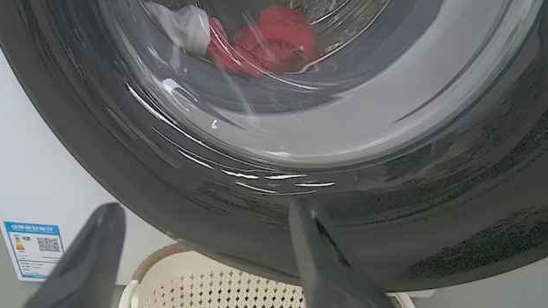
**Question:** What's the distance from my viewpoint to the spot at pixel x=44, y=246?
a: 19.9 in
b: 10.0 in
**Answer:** a

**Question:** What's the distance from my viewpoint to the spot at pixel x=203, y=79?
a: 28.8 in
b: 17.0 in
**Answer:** b

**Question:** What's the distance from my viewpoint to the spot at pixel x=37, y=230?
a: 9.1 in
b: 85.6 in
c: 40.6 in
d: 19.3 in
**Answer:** d

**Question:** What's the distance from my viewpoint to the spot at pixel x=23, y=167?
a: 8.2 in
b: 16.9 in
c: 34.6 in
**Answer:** b

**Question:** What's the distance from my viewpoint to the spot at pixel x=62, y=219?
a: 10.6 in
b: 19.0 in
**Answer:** b

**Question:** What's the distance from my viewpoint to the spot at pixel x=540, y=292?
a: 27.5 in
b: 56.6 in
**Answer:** a

